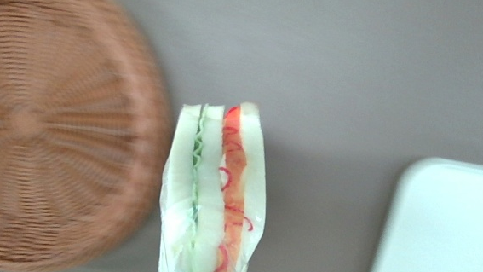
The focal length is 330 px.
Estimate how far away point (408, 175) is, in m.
0.33
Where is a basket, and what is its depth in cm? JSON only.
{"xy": [34, 117], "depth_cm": 32.8}
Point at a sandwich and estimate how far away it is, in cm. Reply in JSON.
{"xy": [213, 201], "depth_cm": 15.0}
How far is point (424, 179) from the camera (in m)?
0.33
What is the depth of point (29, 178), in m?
0.34
